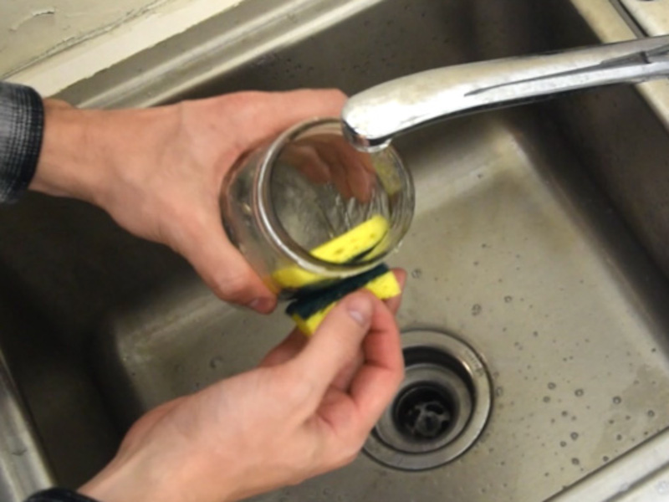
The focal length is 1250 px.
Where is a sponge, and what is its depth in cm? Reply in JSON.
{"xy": [338, 291], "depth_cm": 69.5}
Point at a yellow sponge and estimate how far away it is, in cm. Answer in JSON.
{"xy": [336, 252], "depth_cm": 67.3}
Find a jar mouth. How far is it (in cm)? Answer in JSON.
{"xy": [285, 236], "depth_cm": 66.9}
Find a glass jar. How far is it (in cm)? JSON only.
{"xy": [316, 207], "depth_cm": 72.8}
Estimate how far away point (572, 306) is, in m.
0.880
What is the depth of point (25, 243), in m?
0.824
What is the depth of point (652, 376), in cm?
85.0
